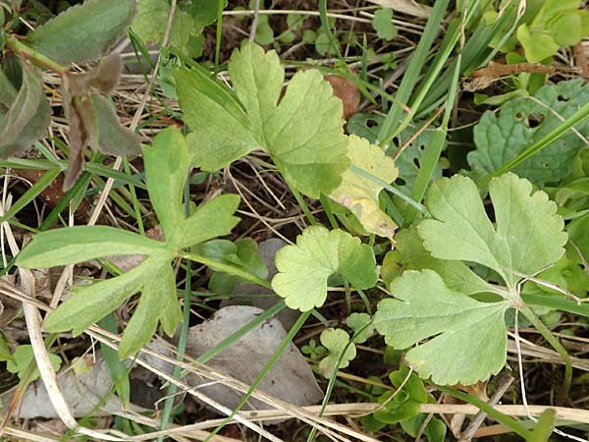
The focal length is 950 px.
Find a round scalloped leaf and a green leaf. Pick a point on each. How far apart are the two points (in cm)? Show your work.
Round scalloped leaf: at (321, 265), depth ≈ 23.3 cm
Green leaf: at (280, 129), depth ≈ 22.2 cm
Offset in the image plane ≈ 3.4 cm
Depth offset = 23.3 - 22.2 = 1.1 cm
Straight-line distance = sqrt(offset in the image plane^2 + depth offset^2) = sqrt(3.4^2 + 1.1^2) = 3.6 cm
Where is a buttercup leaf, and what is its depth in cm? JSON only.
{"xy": [485, 240], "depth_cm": 23.2}
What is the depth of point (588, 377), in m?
0.266
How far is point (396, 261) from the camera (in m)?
0.243
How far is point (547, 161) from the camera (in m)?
0.270
